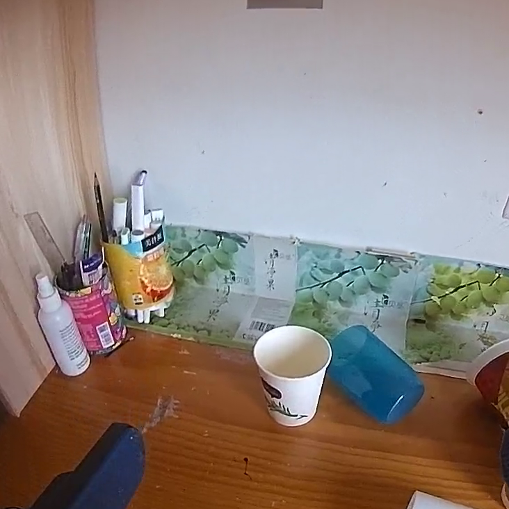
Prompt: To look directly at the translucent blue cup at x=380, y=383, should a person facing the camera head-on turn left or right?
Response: Left.

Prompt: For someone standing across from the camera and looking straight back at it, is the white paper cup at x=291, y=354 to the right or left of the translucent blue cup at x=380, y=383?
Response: Right.

